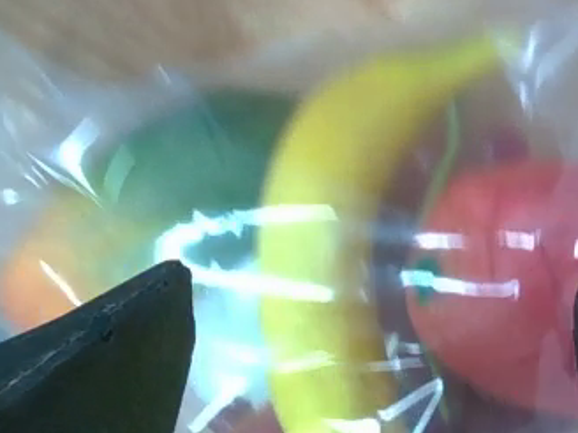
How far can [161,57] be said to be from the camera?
33.3 cm

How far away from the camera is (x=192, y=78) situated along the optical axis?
0.325 m

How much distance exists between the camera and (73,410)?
102 millimetres

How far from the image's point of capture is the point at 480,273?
0.190m

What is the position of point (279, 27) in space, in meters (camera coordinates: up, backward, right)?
(0.077, -0.309, -0.003)

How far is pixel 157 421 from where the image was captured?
133 mm

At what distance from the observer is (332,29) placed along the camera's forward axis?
298 millimetres

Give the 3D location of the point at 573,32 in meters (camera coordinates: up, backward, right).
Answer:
(0.066, -0.256, 0.101)

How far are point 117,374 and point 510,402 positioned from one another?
113 mm

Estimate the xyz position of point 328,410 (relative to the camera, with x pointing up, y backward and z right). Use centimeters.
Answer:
(-5.1, -20.1, 1.1)

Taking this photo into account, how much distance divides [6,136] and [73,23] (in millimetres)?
59

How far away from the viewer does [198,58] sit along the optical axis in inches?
12.77

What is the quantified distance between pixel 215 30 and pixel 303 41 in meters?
0.041

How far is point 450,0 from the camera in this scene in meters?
0.277

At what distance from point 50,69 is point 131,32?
4.5cm

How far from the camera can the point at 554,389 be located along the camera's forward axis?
0.187 meters
